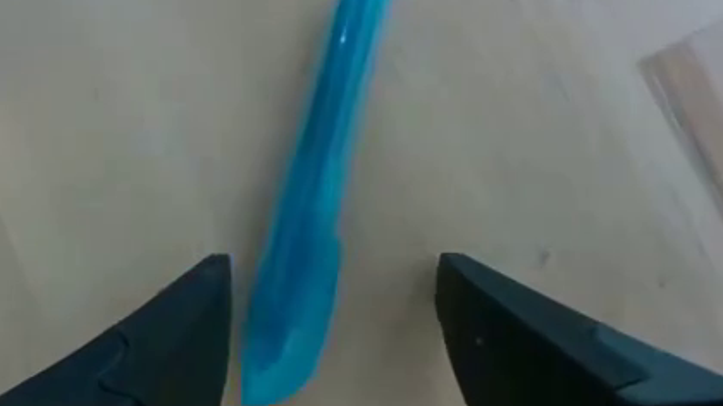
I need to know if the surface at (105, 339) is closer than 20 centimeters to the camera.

Yes.

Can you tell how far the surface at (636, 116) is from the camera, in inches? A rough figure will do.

5 inches.

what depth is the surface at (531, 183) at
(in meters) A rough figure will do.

0.11 meters.

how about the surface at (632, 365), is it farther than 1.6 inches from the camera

Yes.

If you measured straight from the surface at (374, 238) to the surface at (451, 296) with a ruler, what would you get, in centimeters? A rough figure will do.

2 centimeters.

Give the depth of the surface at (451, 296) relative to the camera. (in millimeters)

104 millimeters.

